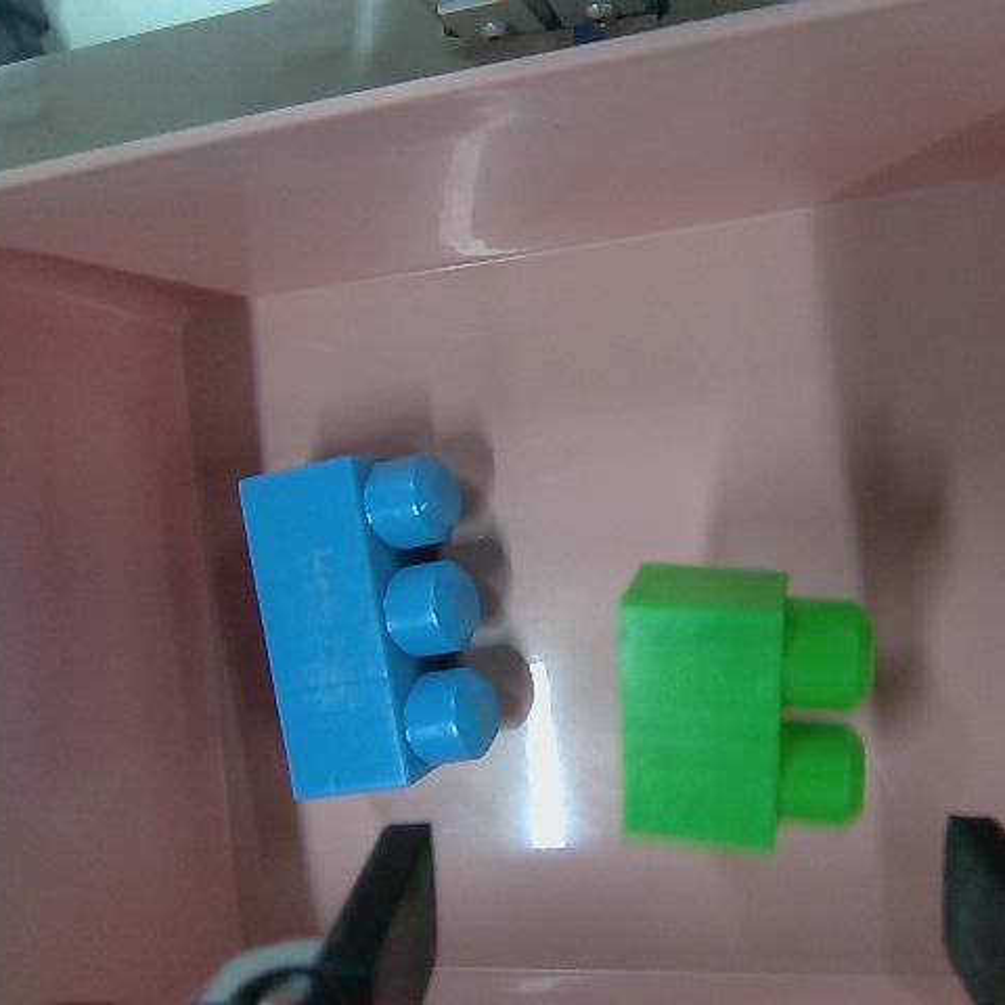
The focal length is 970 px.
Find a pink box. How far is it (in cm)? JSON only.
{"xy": [882, 302], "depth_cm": 27.2}
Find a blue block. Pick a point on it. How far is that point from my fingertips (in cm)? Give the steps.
Where the fingertips would meet: pixel (685, 853), depth ≈ 16.0 cm
Blue block: pixel (354, 608), depth ≈ 27.6 cm
Ahead = object depth − fingertip depth = 27.6 − 16.0 = 11.6 cm
Right of the fingertips ≈ -8.5 cm
Down from the fingertips ≈ -2.8 cm
Total distance = √(ahead² + right² + down²) = √(11.6² + (-8.5)² + (-2.8)²) = 14.7 cm
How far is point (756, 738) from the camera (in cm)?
22.9
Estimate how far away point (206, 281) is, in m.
0.299
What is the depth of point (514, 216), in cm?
26.5
